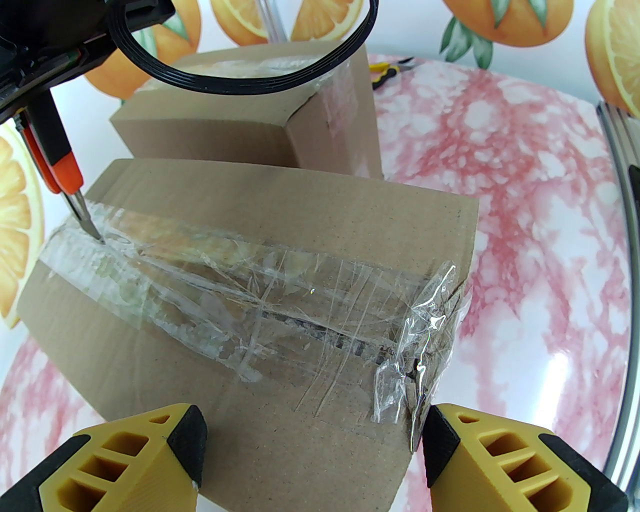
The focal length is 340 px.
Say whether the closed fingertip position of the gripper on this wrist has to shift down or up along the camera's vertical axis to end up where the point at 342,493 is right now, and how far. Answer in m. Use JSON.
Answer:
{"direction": "down", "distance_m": 0.021}

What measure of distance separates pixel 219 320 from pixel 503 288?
0.247m

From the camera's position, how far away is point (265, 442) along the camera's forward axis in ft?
0.298

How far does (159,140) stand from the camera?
256 millimetres

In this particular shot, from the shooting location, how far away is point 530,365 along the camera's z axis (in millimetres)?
216

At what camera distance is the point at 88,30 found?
67 millimetres

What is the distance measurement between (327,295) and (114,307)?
9.7cm

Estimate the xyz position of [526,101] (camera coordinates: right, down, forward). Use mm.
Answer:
(342, -250, 406)

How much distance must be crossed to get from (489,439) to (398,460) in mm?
27

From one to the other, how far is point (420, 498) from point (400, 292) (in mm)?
183

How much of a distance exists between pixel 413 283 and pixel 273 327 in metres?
0.049

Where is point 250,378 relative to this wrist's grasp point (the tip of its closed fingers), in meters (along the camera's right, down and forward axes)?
(-0.015, -0.006, 0.012)

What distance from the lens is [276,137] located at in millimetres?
188

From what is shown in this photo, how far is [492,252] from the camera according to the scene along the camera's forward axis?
282mm

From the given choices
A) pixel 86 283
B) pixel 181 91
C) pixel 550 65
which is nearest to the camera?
pixel 86 283

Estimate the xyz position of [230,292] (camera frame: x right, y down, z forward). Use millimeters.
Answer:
(-30, 13, 123)

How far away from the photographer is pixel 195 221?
0.148 meters

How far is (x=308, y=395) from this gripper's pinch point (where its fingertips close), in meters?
0.008

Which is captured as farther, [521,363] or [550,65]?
[550,65]

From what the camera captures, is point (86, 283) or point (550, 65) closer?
point (86, 283)

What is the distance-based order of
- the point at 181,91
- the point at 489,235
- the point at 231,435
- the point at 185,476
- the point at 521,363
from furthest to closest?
the point at 489,235 > the point at 181,91 > the point at 521,363 > the point at 231,435 > the point at 185,476

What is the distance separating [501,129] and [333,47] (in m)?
0.281

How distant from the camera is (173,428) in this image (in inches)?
2.84

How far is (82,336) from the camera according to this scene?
12.8 centimetres

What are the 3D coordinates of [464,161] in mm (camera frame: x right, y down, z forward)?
(178, -113, 354)

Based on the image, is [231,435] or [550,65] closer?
[231,435]

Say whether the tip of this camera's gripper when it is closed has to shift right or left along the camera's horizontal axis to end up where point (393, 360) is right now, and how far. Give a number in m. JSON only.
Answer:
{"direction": "right", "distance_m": 0.030}
